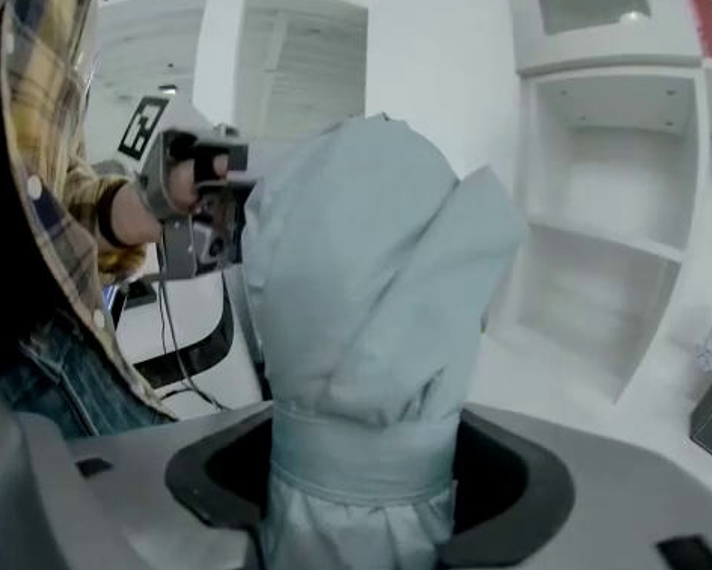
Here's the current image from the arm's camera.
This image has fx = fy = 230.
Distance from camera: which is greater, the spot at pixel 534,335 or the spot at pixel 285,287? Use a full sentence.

In terms of distance to the camera, between the spot at pixel 534,335 and the spot at pixel 285,287 the larger belongs to the spot at pixel 534,335.

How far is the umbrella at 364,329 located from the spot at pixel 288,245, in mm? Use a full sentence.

The umbrella at 364,329 and the spot at pixel 288,245 sit about 35 mm from each other.

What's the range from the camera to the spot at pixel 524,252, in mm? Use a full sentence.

The spot at pixel 524,252 is at a depth of 366 mm.

